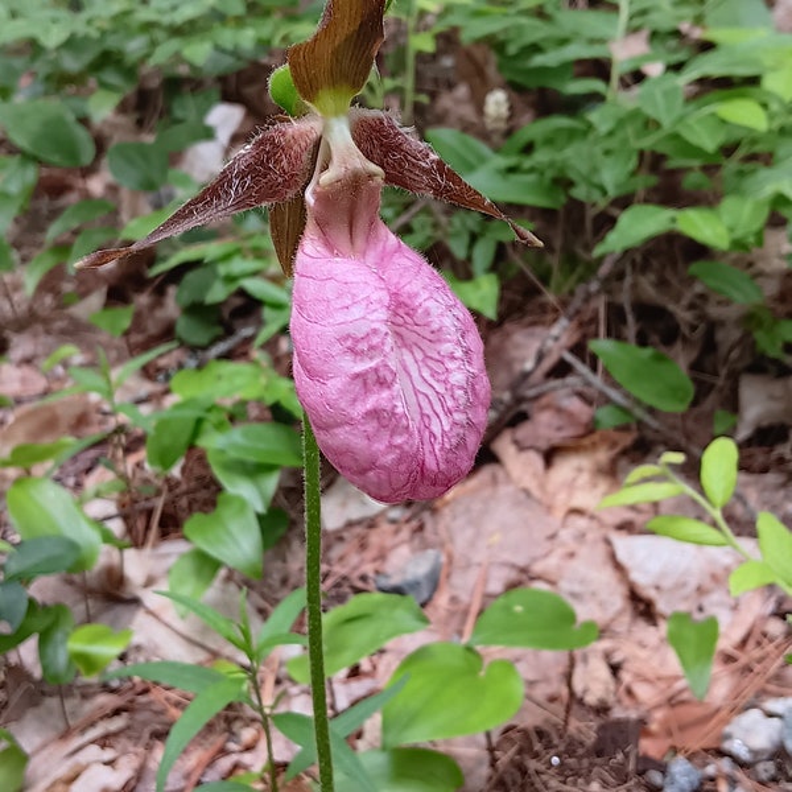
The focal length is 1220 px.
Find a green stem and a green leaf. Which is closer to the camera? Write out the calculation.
Green stem: pixel (316, 603), depth ≈ 24.6 cm
Green leaf: pixel (449, 694), depth ≈ 30.2 cm
Compare the depths: 24.6 < 30.2
Answer: green stem
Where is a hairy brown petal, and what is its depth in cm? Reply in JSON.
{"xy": [238, 185], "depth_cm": 22.8}
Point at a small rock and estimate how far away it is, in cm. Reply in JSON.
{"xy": [415, 577], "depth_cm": 38.1}
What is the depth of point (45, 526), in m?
0.351
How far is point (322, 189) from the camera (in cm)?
22.8
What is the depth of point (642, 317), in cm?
45.5
